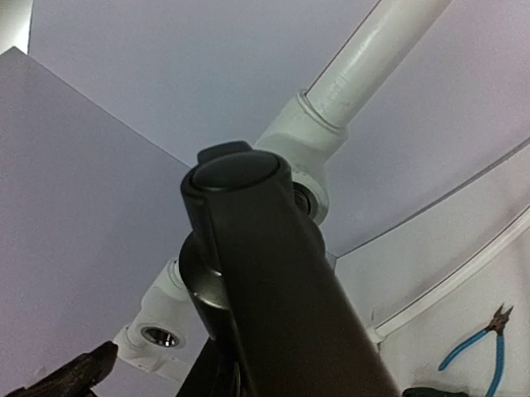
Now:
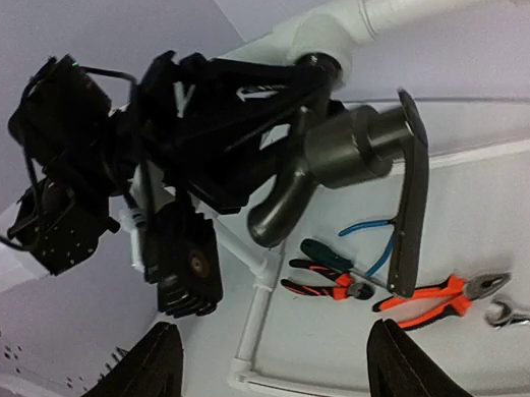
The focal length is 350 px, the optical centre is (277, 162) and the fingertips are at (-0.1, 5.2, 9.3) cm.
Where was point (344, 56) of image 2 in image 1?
[309, 175]
